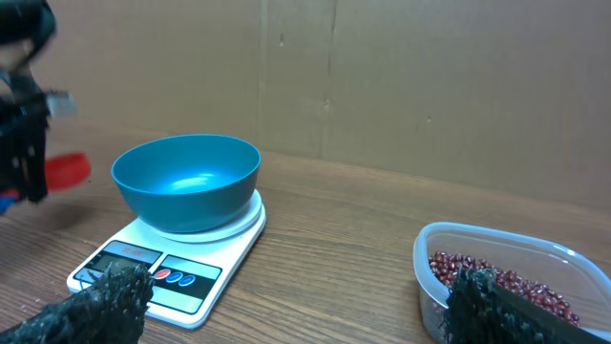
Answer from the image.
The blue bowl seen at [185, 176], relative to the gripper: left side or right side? It's left for the blue bowl seen at [185, 176].
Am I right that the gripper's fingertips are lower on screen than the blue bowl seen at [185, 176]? Yes.
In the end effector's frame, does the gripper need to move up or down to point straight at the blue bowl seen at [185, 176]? It's down in the gripper's frame.
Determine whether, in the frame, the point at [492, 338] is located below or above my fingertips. The point at [492, 338] appears below the fingertips in the frame.
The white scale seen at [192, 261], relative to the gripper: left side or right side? It's left for the white scale seen at [192, 261].
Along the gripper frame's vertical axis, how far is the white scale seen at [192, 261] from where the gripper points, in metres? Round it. Move 0.15 metres down.
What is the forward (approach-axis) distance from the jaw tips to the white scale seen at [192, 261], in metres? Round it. Roughly 0.19 metres ahead of the tips.
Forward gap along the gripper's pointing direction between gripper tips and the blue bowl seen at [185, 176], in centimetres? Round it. About 33 centimetres.
